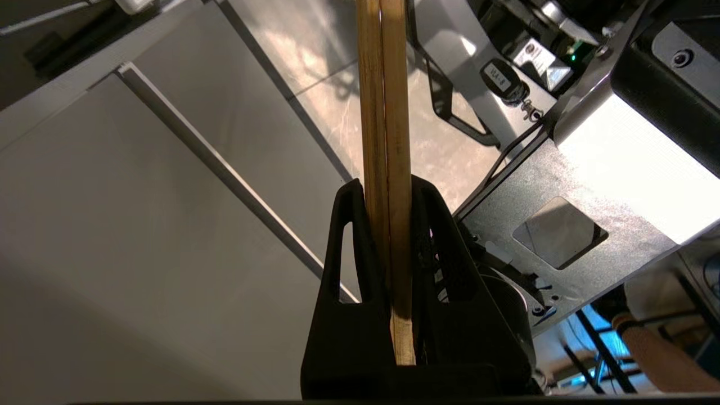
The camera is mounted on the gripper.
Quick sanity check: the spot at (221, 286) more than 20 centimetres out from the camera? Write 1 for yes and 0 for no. 1
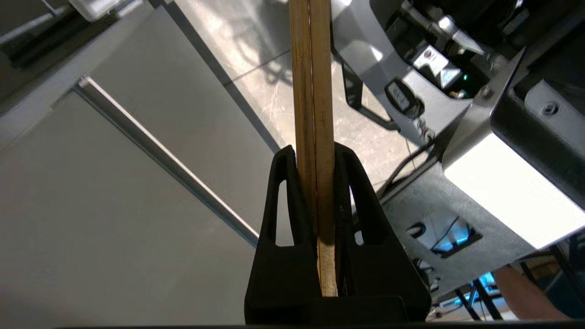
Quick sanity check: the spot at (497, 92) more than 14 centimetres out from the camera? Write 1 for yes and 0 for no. 1
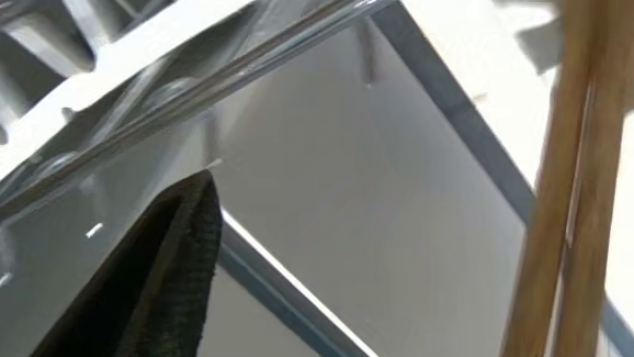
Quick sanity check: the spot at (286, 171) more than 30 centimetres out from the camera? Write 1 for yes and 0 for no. 1
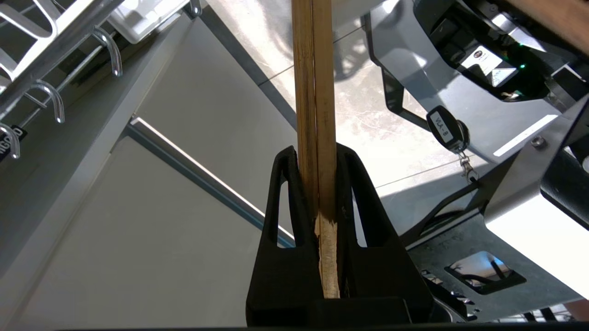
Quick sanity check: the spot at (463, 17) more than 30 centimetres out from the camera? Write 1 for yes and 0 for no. 1
